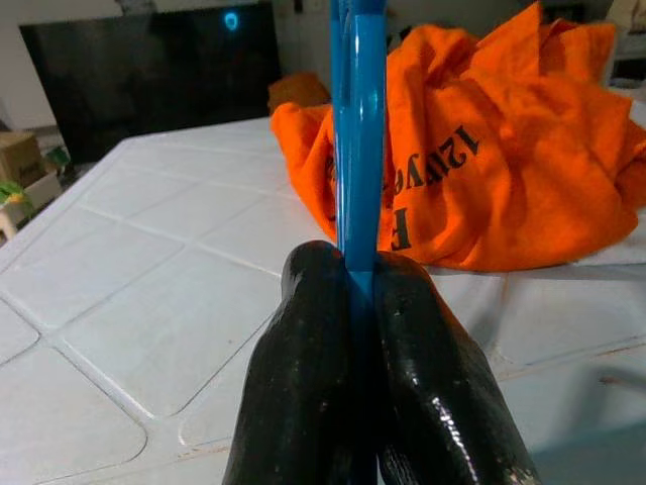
**What's the 3D distance the surface at (534, 87) to the surface at (33, 358) (centimeters)? A rough figure will do. Answer in JSON.**
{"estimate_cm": 32}

**Using depth, how far is the surface at (49, 247) from the surface at (221, 333) (centimeters)? A rough figure will do. Answer in JSON.**
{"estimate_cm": 22}

**Compare the depth of the surface at (33, 358) and the surface at (289, 292); which is closer to the camera? Answer in JSON.**
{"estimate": "surface at (289, 292)"}

**distance from the surface at (366, 258) to the surface at (380, 96) (centimeters)? A rough figure will do. Answer in JSON.**
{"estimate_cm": 3}

